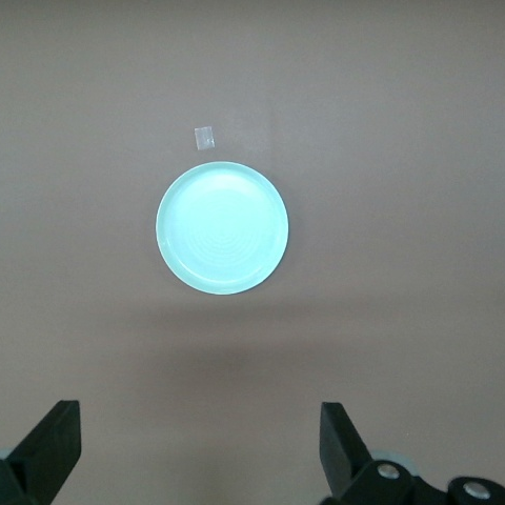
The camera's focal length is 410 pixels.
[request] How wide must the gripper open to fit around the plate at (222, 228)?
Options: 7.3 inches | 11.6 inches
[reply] 7.3 inches
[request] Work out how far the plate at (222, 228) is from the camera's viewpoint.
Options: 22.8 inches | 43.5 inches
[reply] 22.8 inches
